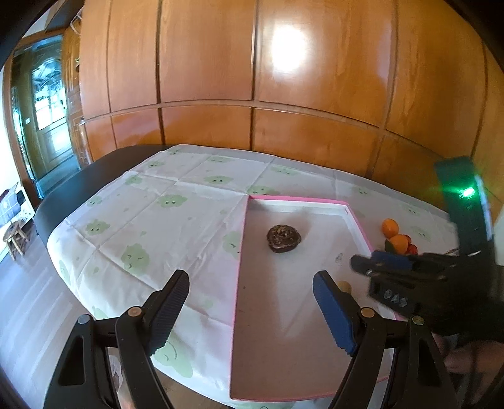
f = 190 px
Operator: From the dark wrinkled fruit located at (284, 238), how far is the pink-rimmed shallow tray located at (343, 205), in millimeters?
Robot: Just about 153 mm.
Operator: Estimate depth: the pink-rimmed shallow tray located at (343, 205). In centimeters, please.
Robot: I'd estimate 33.2 cm.
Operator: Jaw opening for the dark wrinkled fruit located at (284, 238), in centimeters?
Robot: I'd estimate 4.8 cm.
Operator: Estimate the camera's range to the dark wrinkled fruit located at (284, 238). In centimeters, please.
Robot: Roughly 26.3 cm from the viewpoint.
